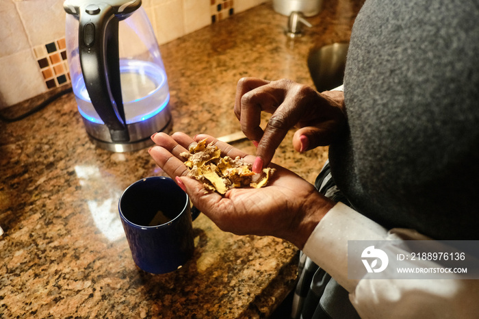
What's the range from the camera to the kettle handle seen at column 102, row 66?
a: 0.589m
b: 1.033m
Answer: a
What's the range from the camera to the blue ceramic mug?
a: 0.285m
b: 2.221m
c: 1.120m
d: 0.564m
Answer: d
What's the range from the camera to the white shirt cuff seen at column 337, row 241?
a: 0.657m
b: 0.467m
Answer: b
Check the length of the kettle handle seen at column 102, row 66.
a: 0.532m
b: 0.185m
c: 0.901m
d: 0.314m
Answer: b
